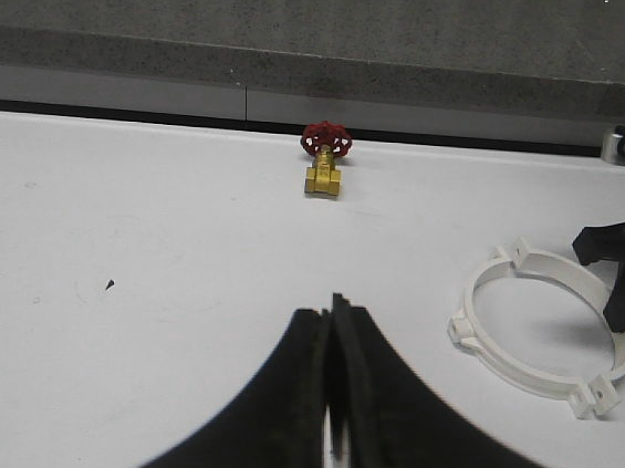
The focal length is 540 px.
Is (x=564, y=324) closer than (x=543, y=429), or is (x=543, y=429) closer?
(x=543, y=429)

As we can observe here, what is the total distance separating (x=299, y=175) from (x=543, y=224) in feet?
0.802

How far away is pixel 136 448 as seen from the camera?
34.0 cm

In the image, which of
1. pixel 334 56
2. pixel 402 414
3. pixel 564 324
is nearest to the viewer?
pixel 402 414

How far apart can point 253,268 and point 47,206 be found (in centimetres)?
19.4

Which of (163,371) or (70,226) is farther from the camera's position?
(70,226)

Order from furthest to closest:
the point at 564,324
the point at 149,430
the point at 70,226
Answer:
the point at 70,226
the point at 564,324
the point at 149,430

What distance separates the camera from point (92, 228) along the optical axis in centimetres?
47.2

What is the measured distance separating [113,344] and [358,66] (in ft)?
1.122

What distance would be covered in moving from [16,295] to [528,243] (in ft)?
1.364

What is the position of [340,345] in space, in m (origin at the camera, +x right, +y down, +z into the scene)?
(0.005, 0.022, 0.106)

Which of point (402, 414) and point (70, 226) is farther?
point (70, 226)

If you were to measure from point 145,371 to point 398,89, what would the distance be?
0.363 m

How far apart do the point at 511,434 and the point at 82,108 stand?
1.692ft

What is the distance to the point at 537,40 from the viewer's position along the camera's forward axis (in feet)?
1.978

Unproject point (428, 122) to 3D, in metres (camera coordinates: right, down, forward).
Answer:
(0.128, -0.123, 0.591)

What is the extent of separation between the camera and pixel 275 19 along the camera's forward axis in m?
0.586

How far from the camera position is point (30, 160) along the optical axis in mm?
529

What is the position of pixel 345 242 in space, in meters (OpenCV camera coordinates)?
(0.030, 0.008, 0.484)

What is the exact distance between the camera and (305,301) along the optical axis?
1.422 ft

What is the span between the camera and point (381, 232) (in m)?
0.497

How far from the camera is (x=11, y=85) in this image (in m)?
0.570

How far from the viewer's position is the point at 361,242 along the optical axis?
48.5cm
